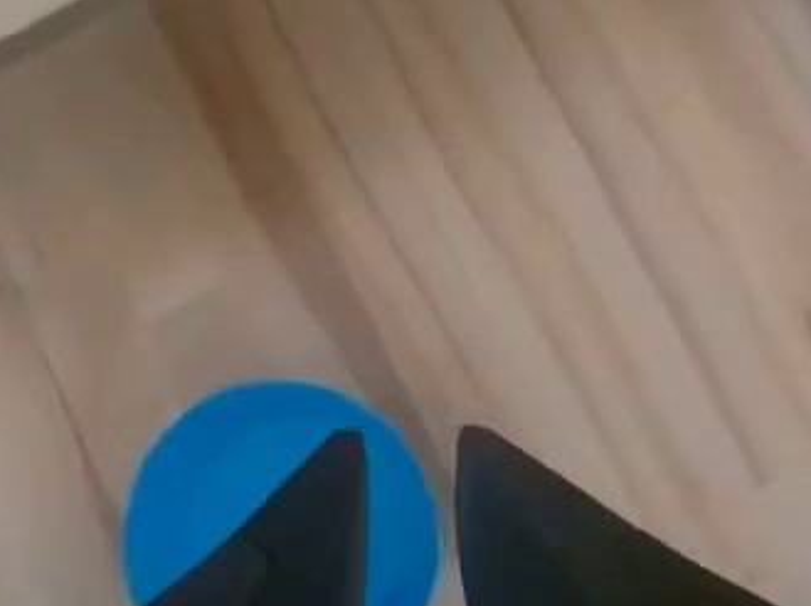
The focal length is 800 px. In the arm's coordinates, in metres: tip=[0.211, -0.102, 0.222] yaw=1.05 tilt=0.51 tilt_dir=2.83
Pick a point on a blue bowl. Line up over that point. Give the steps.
Blue bowl: pixel (242, 439)
Where the gripper would land: (428, 445)
Error right in the picture ≈ -0.080 m
Error up in the picture ≈ 0.003 m
Picture right, in the arm's axes = (cos(yaw), sin(yaw)) = (cos(1.05), sin(1.05)) = (0.498, 0.867)
Picture up, in the arm's axes = (-sin(yaw), cos(yaw)) = (-0.867, 0.498)
Move = error right × picture right + error up × picture up = -0.080 × (0.498, 0.867) + 0.003 × (-0.867, 0.498) = (-0.042, -0.068) m
Goal = tip + move = (0.211, -0.102) + (-0.042, -0.068) = (0.169, -0.170) m
Distance to move = √((-0.042)² + (-0.068)²) = 0.080 m
Lined up before the move (within 0.02 m)? 0.080 ≥ 0.02, so no
